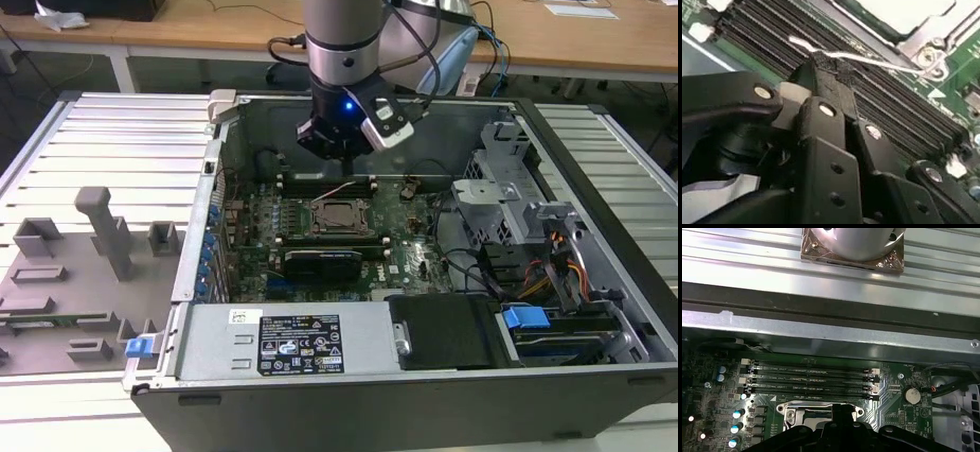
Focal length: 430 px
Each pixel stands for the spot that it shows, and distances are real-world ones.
How far do you reckon point 868,153 is from point 818,26?
Approximately 0.110 meters
How far off is point 816,18 from point 778,215?
Approximately 0.141 meters
What distance separates point 782,156 from point 834,143?
Approximately 0.014 meters
For this image, is point 918,180 less than 0.3 meters away from the camera?
Yes
Depth of point 778,215 from the viewer?
Approximately 0.081 meters
How far away from the viewer does point 868,153 sit?
Approximately 0.114 meters
From the camera's viewpoint, is point 818,26 closer in than point 782,156?
No
Determine whether point 834,143 is positioned farther from the camera than point 816,18.
No
